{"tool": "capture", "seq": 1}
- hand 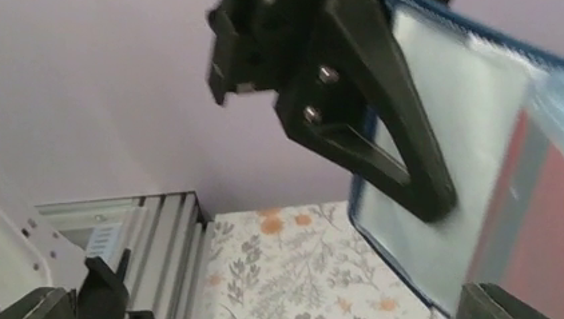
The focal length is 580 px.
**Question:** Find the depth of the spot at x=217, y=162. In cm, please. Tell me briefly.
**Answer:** It's roughly 77.2 cm from the lens.

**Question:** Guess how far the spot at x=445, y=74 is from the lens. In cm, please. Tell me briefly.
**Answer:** Close to 17.9 cm.

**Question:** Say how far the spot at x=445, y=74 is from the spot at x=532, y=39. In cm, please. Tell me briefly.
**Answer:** Straight line: 54.8 cm.

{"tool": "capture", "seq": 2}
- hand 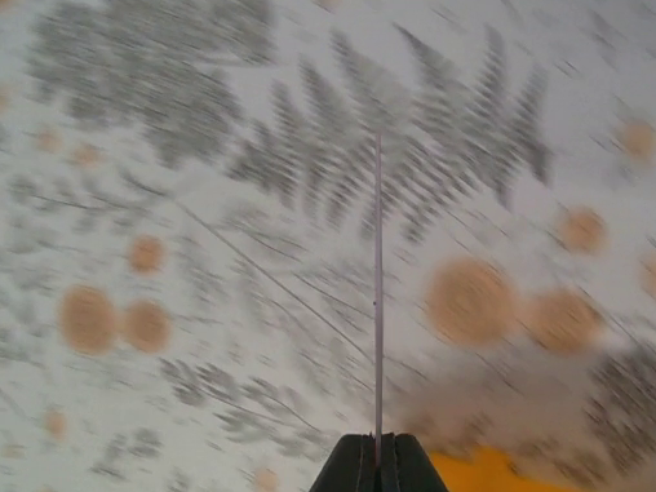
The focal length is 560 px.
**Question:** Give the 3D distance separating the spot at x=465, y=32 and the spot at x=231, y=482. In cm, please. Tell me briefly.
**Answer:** Around 24.9 cm, point to point.

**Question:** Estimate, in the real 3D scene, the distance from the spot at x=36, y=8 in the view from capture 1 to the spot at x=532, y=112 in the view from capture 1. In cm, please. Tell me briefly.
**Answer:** roughly 63.8 cm

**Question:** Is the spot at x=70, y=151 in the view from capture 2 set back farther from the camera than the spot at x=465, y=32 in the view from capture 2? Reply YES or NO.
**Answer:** YES

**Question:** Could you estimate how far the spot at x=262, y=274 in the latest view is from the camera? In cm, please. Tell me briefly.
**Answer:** Its depth is about 28.2 cm.

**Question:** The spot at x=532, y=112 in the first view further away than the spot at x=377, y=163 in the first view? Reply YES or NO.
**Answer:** NO

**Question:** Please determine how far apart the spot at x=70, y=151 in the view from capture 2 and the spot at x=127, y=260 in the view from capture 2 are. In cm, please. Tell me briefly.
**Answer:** That's roughly 7.1 cm.

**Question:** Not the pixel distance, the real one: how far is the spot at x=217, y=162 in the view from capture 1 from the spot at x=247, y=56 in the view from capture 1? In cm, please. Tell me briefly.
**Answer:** Around 56.4 cm.

